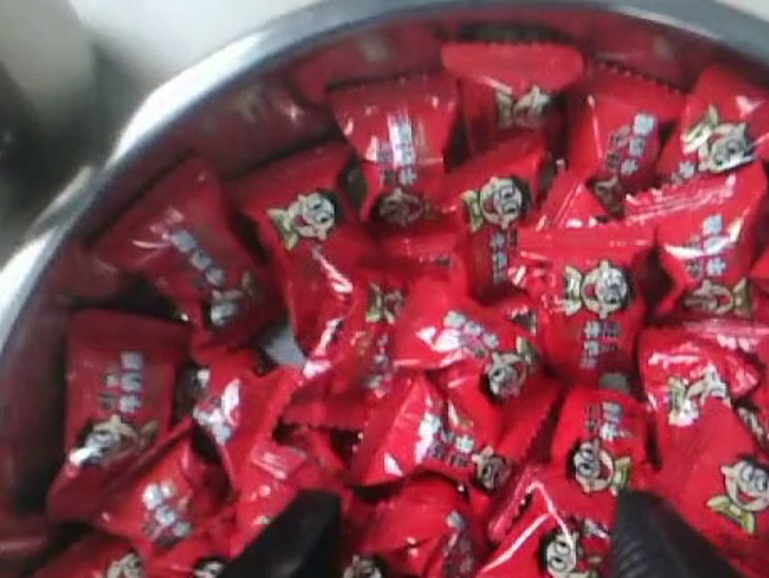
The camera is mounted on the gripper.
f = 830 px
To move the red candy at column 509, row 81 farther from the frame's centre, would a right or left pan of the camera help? Left.
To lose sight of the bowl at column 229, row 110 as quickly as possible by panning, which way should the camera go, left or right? Right.
